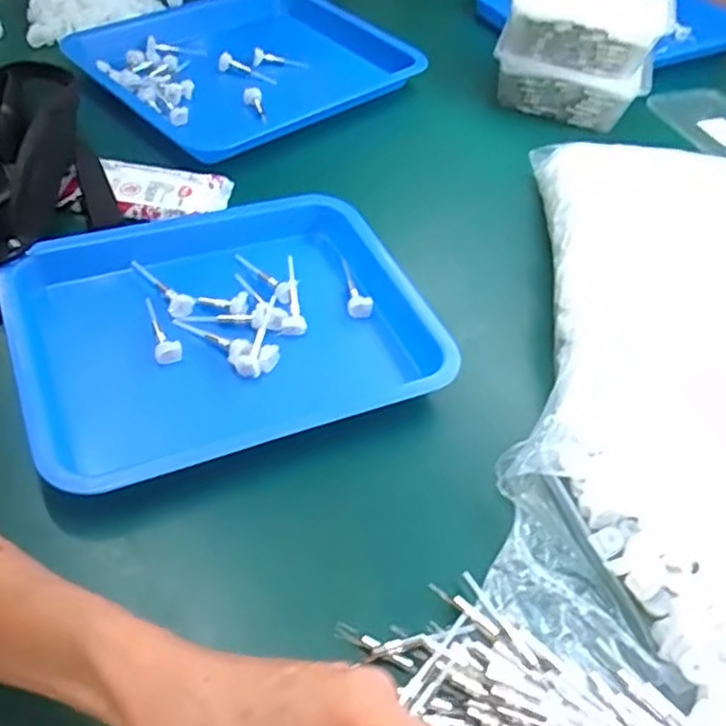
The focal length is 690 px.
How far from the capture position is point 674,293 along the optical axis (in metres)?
0.549

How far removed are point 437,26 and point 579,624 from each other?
0.857m

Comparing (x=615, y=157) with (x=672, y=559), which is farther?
(x=615, y=157)

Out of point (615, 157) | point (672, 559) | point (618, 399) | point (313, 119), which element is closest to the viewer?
point (672, 559)

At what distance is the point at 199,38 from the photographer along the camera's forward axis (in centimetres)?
78.9

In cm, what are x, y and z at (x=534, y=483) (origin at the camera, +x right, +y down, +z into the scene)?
(11.0, 7.8, 45.1)

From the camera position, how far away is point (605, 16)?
2.375 feet

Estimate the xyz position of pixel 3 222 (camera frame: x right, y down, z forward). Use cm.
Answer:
(-26.8, -10.5, 49.5)

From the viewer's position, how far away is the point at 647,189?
1.991ft

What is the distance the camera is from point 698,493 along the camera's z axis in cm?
46.4

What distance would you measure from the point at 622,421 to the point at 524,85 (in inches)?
17.73

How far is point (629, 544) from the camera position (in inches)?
16.80

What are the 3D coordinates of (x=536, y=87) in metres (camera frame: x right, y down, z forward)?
(0.192, -0.306, 0.773)

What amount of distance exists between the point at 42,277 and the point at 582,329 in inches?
15.81

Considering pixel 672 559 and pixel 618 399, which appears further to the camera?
pixel 618 399

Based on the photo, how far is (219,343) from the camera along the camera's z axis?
0.481 m

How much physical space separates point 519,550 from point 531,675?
72mm

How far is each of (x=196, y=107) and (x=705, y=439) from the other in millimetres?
568

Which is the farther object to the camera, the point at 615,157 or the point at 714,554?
the point at 615,157

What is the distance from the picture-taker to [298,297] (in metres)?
0.528

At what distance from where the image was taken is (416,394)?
0.461 meters

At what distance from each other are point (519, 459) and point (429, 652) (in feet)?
0.431

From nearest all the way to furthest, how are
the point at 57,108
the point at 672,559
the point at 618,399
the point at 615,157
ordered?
the point at 672,559 → the point at 618,399 → the point at 57,108 → the point at 615,157
